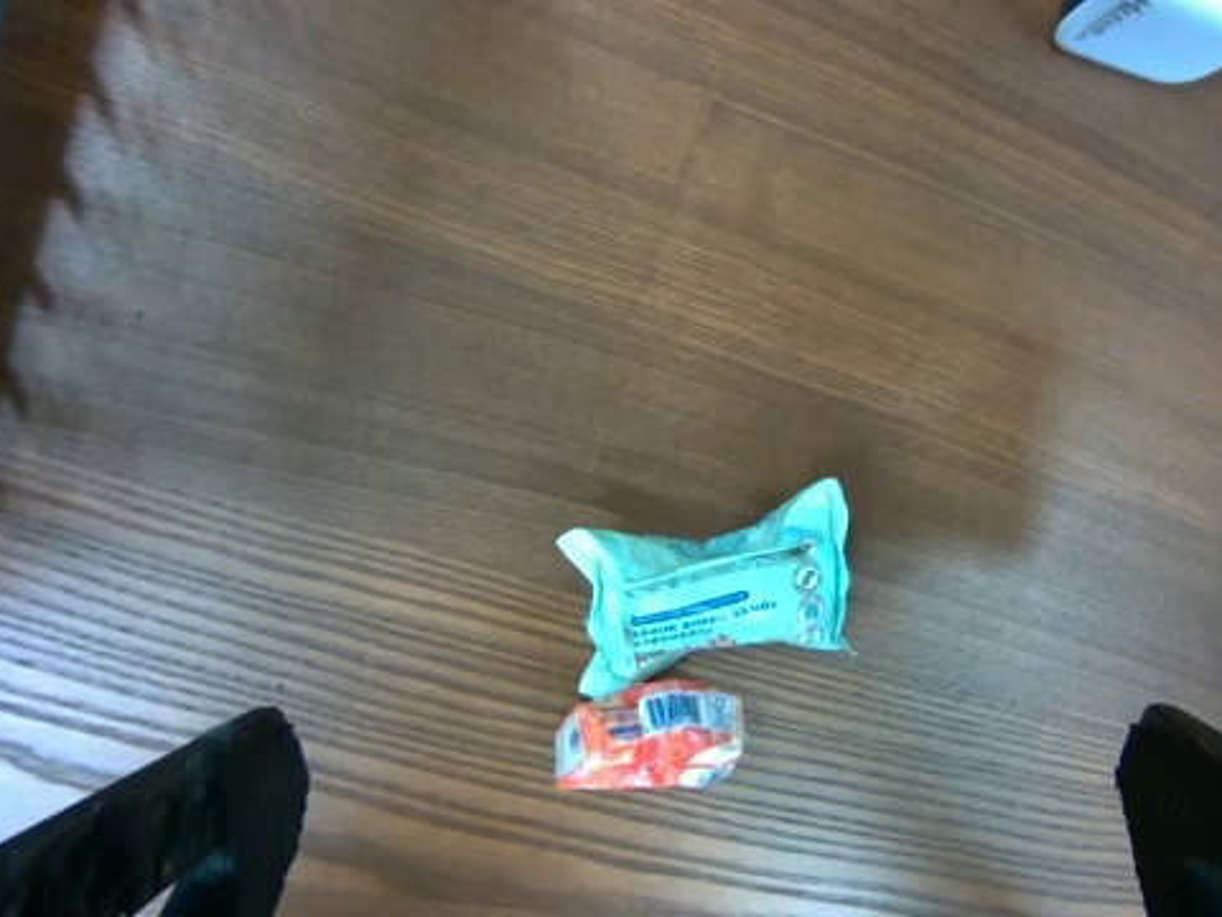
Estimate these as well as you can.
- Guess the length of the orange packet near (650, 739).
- about 76 millimeters
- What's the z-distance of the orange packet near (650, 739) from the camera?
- about 329 millimeters
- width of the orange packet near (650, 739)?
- about 41 millimeters
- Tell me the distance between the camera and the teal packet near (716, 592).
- about 332 millimeters
